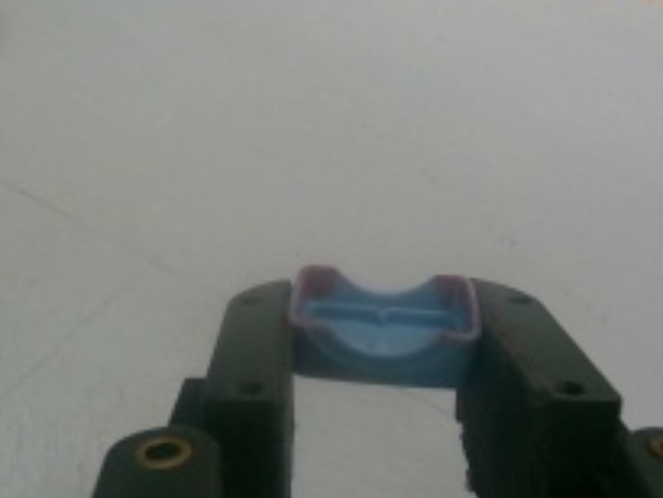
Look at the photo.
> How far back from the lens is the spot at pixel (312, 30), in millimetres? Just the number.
301
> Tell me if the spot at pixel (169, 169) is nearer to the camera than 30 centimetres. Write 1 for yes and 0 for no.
1
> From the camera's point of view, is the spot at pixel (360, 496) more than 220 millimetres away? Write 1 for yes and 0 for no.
0
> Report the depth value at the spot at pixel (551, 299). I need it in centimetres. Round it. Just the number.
20
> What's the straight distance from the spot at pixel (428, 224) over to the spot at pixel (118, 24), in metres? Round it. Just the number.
0.15
